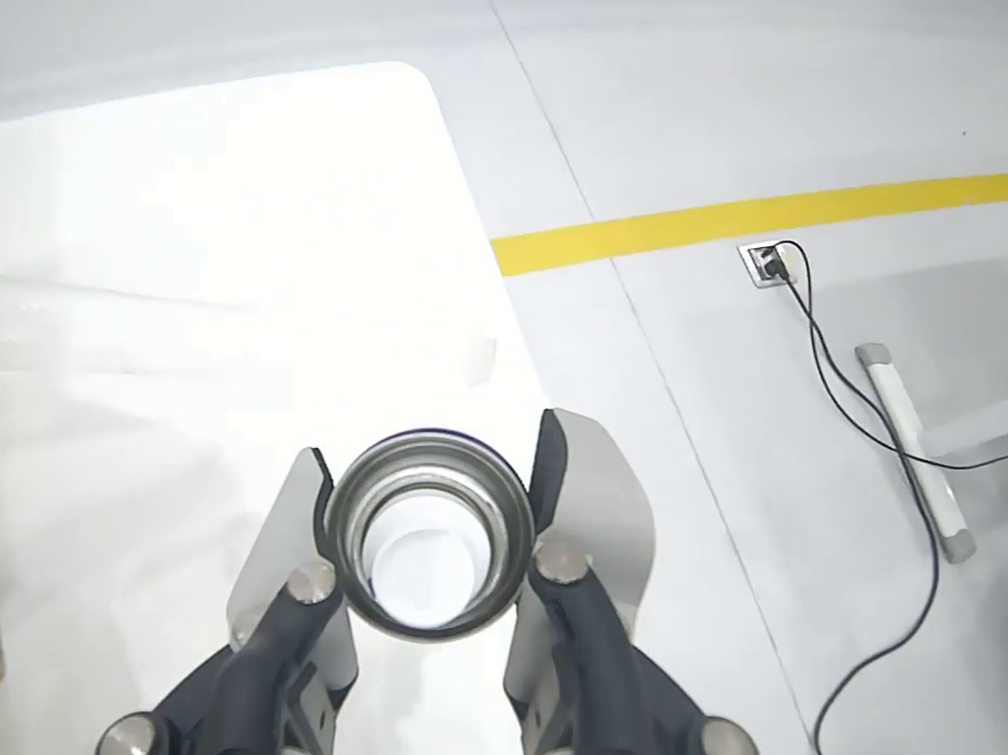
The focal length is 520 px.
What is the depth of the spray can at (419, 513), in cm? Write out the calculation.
Actual size ~ 3.9 cm
Opposite edges: (379, 442), (484, 626)
Size in pixels = sqrt((484 - 379)**2 + (626 - 442)**2) = 212 px
Depth = focal length * actual size / size in pixels = 520 * 3.9 / 212 = 9.6 cm
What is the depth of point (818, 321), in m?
1.108
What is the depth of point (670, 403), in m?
1.006
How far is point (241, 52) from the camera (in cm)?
118.0
